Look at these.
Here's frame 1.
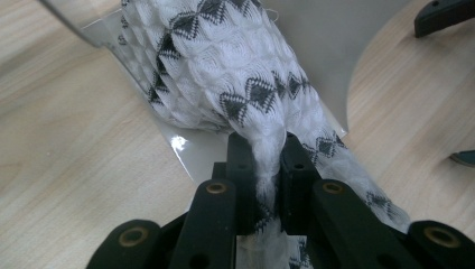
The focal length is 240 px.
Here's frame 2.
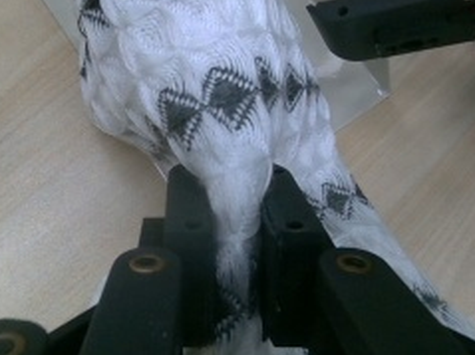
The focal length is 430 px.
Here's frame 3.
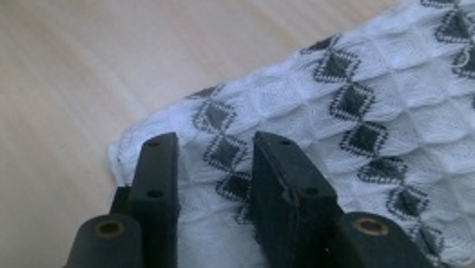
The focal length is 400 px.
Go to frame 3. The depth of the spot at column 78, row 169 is twelve centimetres.
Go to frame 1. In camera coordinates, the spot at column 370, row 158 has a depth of fourteen centimetres.
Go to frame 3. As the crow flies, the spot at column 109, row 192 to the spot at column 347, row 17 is eleven centimetres.
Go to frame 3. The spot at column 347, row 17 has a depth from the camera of sixteen centimetres.
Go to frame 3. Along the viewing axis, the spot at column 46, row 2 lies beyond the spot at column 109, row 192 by three centimetres.
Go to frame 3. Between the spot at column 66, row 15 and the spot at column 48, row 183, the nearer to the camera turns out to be the spot at column 48, row 183.
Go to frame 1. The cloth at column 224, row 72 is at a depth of eight centimetres.
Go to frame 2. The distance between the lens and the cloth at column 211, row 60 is eight centimetres.
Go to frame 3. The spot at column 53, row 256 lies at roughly eleven centimetres from the camera.
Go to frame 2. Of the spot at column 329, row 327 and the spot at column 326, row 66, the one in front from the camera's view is the spot at column 329, row 327.
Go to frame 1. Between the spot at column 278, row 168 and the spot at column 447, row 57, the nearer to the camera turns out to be the spot at column 278, row 168.
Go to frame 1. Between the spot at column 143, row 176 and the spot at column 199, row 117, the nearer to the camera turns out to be the spot at column 199, row 117.
